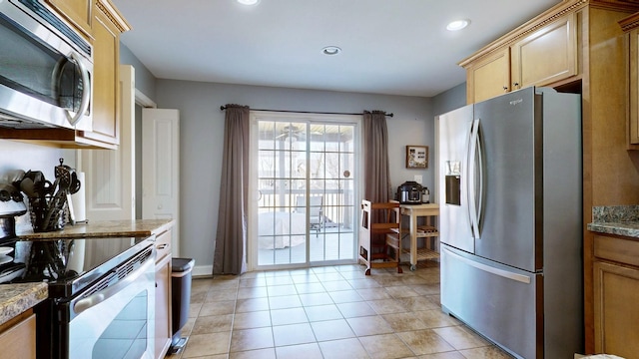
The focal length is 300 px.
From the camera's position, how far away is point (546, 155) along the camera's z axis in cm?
189

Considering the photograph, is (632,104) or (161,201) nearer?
(632,104)

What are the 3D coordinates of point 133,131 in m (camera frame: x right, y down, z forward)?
(-1.51, -0.39, 2.41)

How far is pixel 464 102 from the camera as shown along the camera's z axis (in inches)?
154

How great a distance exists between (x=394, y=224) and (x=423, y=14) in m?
2.53

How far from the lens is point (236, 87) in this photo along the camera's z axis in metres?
3.96

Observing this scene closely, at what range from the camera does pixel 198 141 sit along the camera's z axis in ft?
12.7

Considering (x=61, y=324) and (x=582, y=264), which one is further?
(x=582, y=264)

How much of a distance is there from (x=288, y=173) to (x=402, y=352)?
103 inches

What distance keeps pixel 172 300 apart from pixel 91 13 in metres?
1.88

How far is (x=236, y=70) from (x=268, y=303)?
2597 millimetres

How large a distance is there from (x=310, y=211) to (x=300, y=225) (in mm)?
242

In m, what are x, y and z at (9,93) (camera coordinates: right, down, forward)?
(-1.08, -0.30, 1.03)

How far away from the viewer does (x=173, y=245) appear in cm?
360

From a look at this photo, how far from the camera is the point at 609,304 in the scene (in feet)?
5.83

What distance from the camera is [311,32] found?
8.34ft

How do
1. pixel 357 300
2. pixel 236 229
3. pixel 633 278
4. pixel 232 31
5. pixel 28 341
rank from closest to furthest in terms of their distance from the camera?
1. pixel 28 341
2. pixel 633 278
3. pixel 232 31
4. pixel 357 300
5. pixel 236 229

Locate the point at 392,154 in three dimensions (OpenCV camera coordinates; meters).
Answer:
(1.10, -0.38, 4.47)

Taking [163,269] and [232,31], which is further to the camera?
[232,31]

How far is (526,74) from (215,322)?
3.25 meters

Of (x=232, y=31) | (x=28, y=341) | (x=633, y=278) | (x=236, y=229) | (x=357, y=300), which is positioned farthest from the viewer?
(x=236, y=229)

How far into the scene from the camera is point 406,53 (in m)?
2.99

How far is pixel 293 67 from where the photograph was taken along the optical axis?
132 inches
